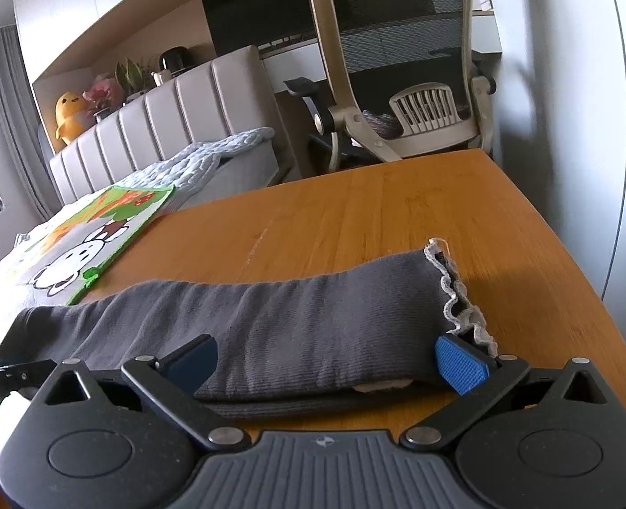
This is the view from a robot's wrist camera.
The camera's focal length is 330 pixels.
Between point 336,233 and point 441,73, the one that lies farther from the camera is point 441,73.
The distance of point 336,233 from point 63,232 is about 949 millimeters.
The distance from the camera to point 296,39 comes out to 1397 millimeters.
Point 321,27 and point 123,32 sit about 1656 millimeters from each other.
Between point 43,261 and point 123,32, the nearer to the camera turns out to be point 43,261.
Of point 63,232 and point 321,27, the shallower in depth is point 321,27.
